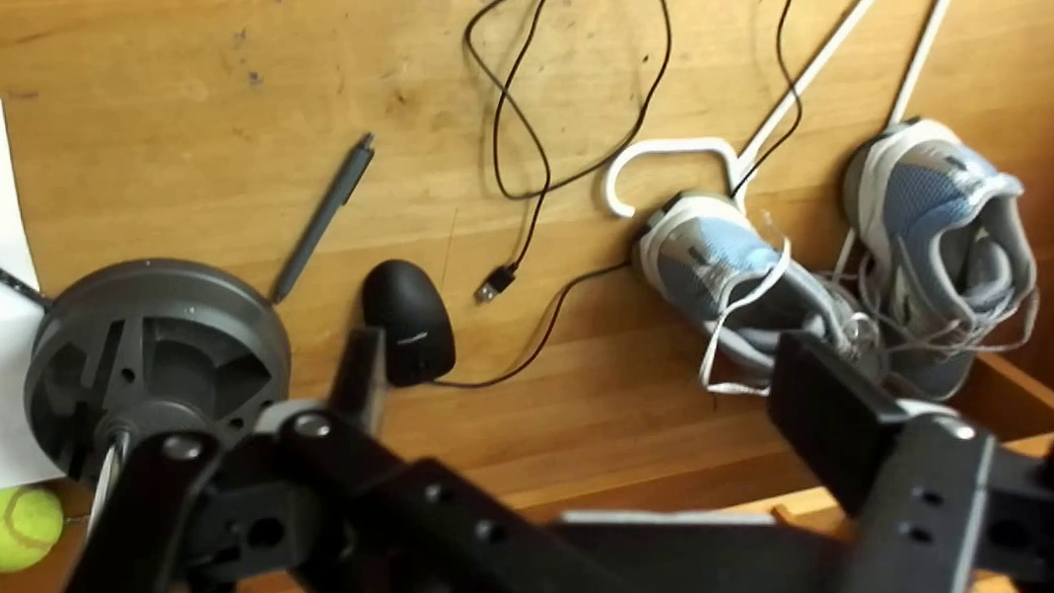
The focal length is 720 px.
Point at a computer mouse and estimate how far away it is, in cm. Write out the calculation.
Location: (408, 319)
Edge pixels: (379, 263), (435, 380)
Apparent span = √((435 − 379)² + (380 − 263)²) = 130 px
True span ≈ 10.2 cm
Depth = focal length × true span / apparent span = 720 × 10.2 / 130 = 56.5 cm
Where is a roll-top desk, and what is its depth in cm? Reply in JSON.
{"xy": [168, 137], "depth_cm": 44.9}
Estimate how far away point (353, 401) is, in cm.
12.7
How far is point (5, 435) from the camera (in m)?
0.510
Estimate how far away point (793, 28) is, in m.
0.507
